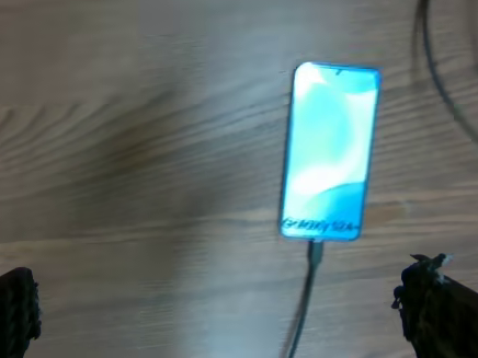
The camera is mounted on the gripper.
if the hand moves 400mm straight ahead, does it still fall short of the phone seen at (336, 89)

No.

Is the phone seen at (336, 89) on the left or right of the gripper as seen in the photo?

right

